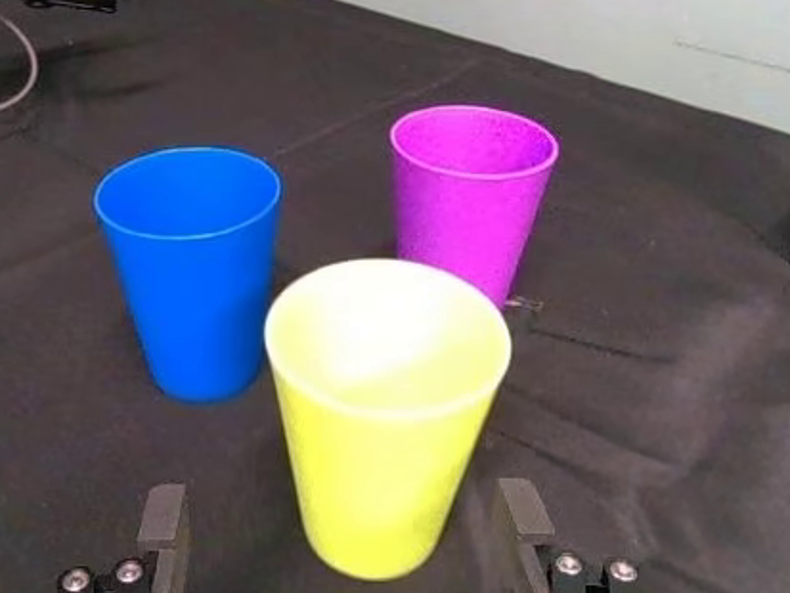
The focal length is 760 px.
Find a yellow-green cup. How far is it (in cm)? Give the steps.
Position in the image: (391, 354)
Edge pixels: (308, 540), (417, 265)
Size in the image = sqrt((417 - 308)^2 + (540 - 265)^2) = 296 px
Real size: about 9.2 cm
Distance = focal length * real size / size in the image = 760 * 9.2 / 296 = 23.6 cm
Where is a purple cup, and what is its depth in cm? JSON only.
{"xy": [471, 150], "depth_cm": 32.9}
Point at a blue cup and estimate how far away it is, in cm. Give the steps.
Position in the image: (186, 215)
Edge pixels: (187, 148), (187, 400)
Size in the image = 400 - 148 = 252 px
Real size: about 9.6 cm
Distance = focal length * real size / size in the image = 760 * 9.6 / 252 = 29.0 cm
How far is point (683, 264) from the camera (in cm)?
36.4
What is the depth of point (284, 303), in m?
0.210
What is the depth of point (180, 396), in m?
0.291
